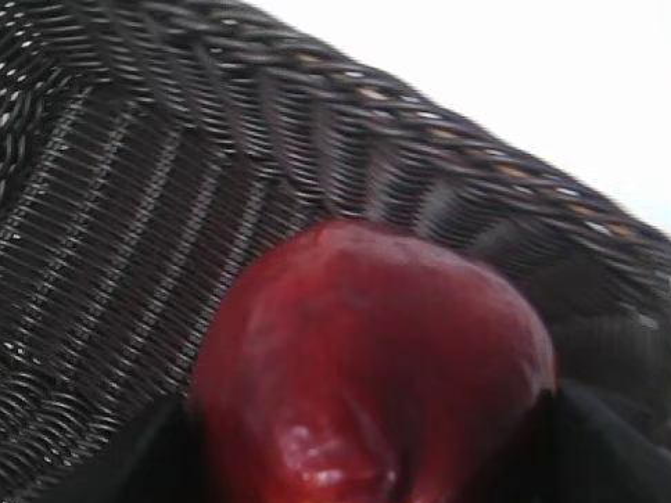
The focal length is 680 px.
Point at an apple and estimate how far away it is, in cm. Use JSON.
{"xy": [373, 380], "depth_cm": 9.2}
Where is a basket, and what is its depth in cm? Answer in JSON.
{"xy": [128, 146], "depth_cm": 29.2}
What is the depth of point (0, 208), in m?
0.302
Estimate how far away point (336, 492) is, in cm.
8.6
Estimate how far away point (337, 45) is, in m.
0.279
